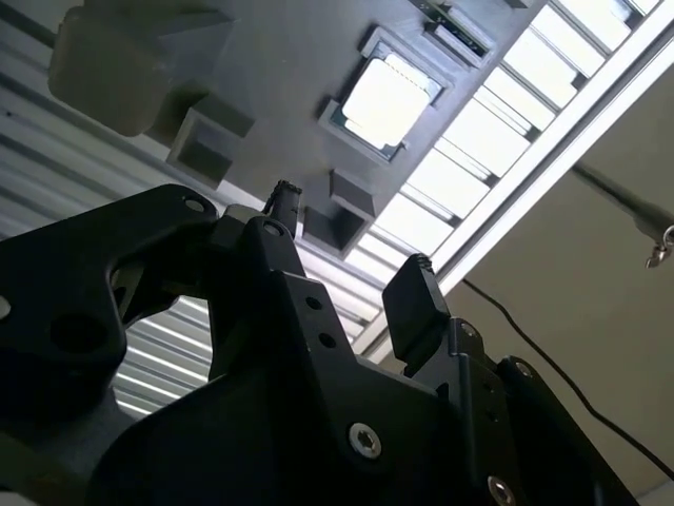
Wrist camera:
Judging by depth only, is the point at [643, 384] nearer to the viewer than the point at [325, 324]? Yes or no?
no
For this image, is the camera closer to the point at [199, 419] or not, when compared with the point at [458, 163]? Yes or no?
yes
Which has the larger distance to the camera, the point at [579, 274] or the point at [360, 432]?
The point at [579, 274] sits farther back.
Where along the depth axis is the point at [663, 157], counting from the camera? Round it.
It's about 110cm away.
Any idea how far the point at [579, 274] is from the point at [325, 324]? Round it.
They're about 144cm apart.
